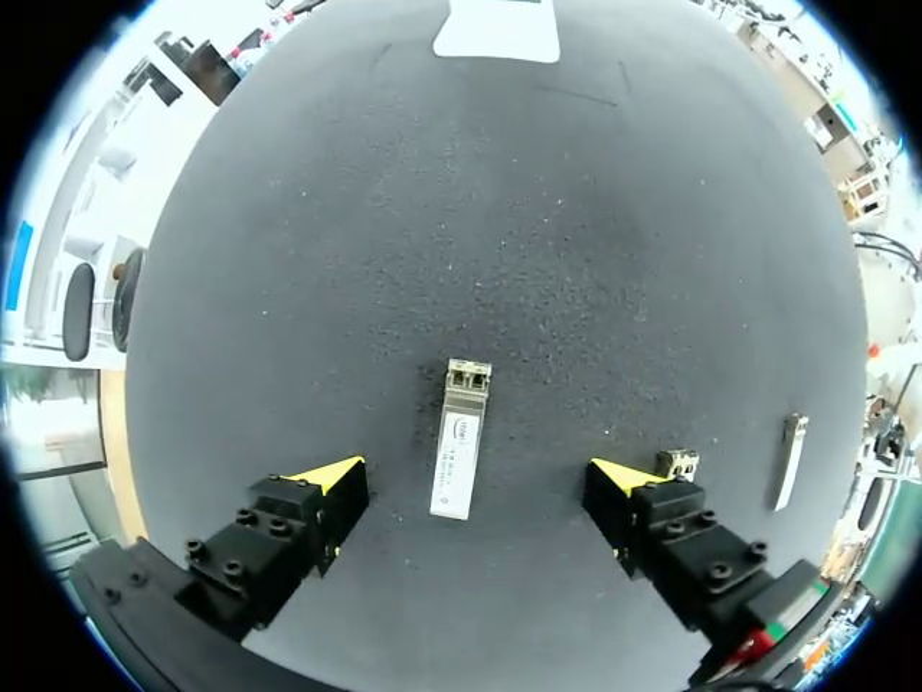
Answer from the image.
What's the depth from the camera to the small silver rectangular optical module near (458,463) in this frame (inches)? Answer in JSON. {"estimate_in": 3.9}
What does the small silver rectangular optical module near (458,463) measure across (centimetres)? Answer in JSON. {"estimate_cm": 1.4}
